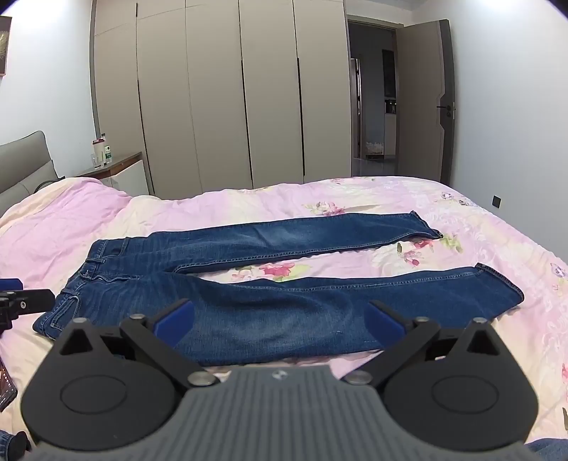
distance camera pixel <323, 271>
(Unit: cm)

Around 44.4 cm.

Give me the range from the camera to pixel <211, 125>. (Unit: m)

Around 1.892 m.

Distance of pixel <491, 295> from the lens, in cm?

Around 32.9 cm.

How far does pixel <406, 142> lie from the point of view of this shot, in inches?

Around 106.7 in.

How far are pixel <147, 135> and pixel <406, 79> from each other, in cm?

Around 276.2 cm.

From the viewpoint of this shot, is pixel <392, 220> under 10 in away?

No.

